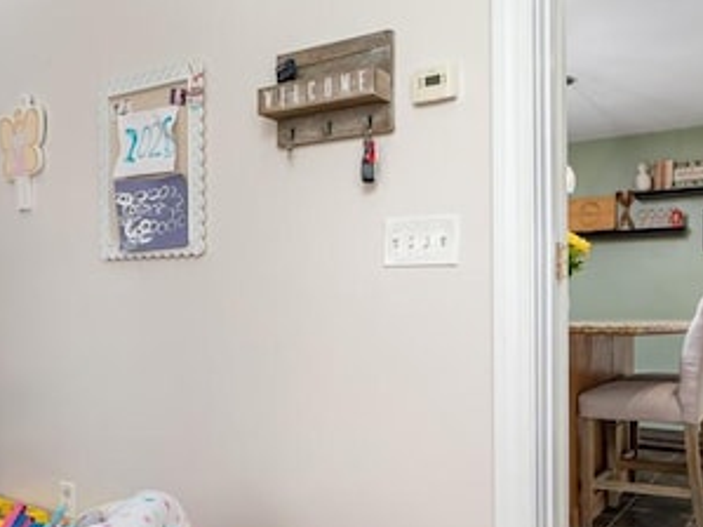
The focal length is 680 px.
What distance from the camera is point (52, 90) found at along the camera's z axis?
104 inches

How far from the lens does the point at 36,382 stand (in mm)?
2653

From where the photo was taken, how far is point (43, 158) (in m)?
2.65

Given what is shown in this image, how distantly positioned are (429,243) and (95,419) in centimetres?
143

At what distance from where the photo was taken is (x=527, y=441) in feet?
4.86

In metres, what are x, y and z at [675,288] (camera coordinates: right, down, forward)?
(2.51, 0.19, 4.97)

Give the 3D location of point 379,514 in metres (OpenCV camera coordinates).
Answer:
(0.08, 0.66, 1.73)

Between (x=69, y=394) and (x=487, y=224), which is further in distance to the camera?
(x=69, y=394)

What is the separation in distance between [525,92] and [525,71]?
0.05 metres

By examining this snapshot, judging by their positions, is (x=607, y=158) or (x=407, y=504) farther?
(x=607, y=158)

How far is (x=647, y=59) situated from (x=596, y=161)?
179 centimetres

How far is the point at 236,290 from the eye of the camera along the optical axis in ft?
6.74

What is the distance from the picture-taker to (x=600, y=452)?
10.1 ft

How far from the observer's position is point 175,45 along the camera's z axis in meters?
2.25

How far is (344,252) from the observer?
1.83 m

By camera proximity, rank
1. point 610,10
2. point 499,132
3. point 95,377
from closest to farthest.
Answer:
point 499,132, point 95,377, point 610,10

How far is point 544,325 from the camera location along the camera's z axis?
153 cm

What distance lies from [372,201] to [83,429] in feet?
4.63

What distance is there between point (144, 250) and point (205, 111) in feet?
1.61

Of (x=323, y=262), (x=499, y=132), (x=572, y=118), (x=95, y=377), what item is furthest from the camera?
(x=572, y=118)

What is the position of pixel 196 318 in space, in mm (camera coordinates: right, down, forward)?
(-465, 177, 2146)

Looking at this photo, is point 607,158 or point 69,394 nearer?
point 69,394

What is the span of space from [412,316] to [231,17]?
42.1 inches
